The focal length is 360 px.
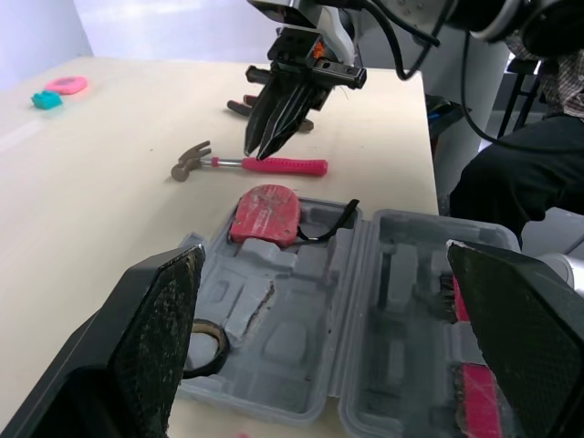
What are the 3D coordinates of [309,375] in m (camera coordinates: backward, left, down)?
(-0.217, -0.008, 0.093)

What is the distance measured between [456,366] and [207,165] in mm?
329

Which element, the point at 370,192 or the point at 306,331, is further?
the point at 370,192

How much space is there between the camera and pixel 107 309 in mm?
63

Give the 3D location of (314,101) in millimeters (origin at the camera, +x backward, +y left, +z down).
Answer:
(-287, -15, -95)

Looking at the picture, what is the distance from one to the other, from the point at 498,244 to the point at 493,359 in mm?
245

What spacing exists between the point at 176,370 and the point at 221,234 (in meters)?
0.240

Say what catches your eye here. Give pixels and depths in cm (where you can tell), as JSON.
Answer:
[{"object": "dark-handled pliers", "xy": [238, 107], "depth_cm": 52.5}, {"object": "pink-handled hammer", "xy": [251, 164]}]

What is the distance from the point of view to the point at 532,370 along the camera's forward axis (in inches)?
2.70

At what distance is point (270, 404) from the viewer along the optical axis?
0.204 m

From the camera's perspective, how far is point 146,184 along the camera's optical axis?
400 mm

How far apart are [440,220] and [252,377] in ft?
0.663

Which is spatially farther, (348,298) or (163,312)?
(348,298)

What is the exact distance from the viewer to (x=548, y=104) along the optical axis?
946 mm

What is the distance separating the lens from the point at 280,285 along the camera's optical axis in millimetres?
274

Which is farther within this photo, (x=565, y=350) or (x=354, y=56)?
(x=354, y=56)

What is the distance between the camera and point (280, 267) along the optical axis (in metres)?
0.287

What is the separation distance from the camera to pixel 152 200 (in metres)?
0.379
